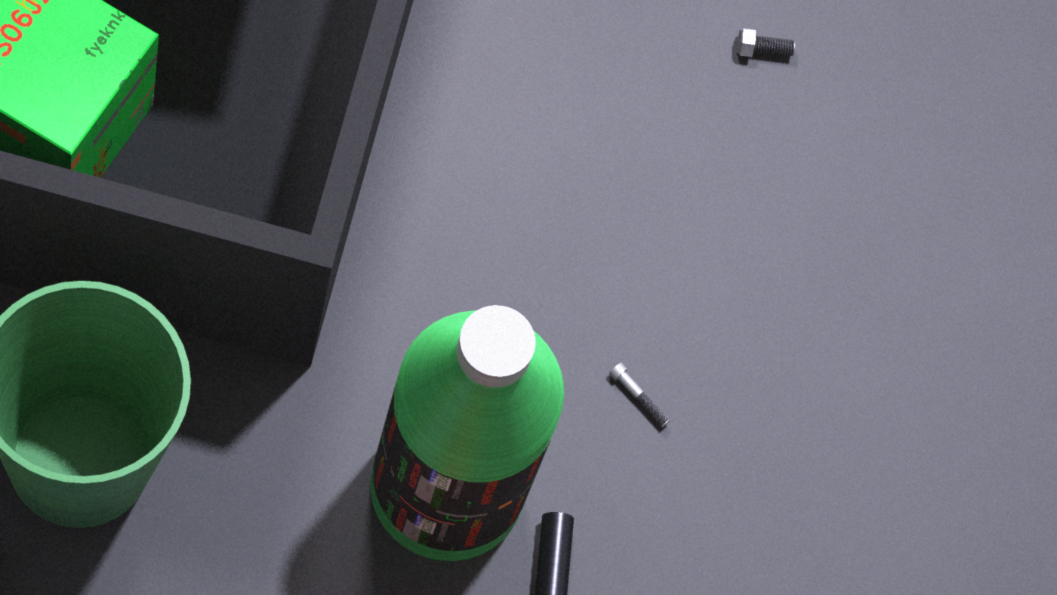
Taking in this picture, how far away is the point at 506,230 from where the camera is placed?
1654 millimetres

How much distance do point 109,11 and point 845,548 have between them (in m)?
0.404

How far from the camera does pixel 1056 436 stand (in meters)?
1.652

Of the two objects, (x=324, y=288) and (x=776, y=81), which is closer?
(x=324, y=288)

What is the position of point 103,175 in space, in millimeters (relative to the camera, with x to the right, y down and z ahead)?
(-192, -55, 1635)

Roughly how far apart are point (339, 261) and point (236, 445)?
95 mm

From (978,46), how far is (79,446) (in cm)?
47.0

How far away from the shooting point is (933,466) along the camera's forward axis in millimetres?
1639

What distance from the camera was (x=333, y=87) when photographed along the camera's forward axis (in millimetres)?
1665

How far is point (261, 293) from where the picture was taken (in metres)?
1.551

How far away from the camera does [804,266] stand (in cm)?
166.6

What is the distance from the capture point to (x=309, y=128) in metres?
1.656

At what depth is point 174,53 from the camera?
1.661m

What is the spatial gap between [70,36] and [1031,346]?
1.514 feet

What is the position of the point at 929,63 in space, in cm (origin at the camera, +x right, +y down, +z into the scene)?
(19.0, -11.1, 171.3)

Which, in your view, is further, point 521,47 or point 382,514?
point 521,47
